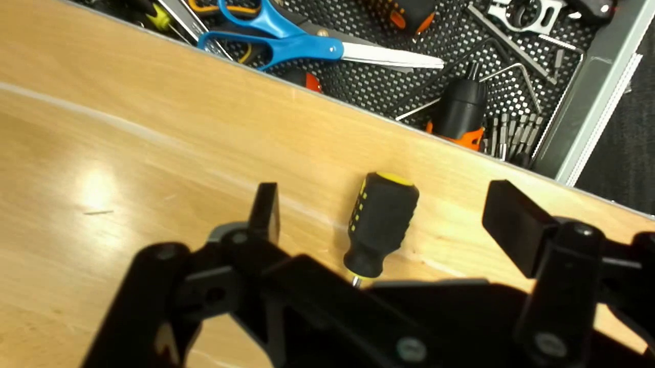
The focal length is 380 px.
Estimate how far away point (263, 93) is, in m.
0.248
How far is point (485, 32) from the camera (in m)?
0.365
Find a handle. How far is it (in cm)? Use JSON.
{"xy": [383, 220], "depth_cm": 24.4}
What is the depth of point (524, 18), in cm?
35.6
